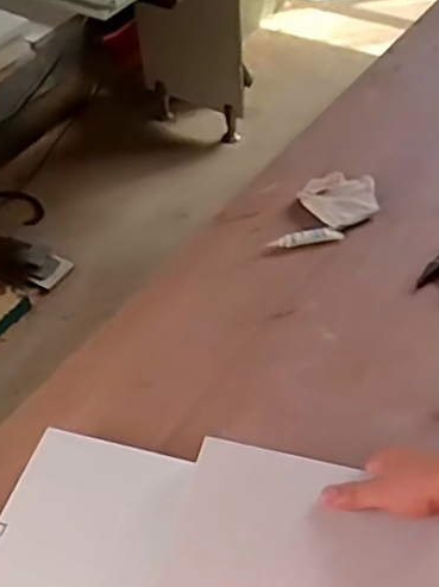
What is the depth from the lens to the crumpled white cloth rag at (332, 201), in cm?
115.0
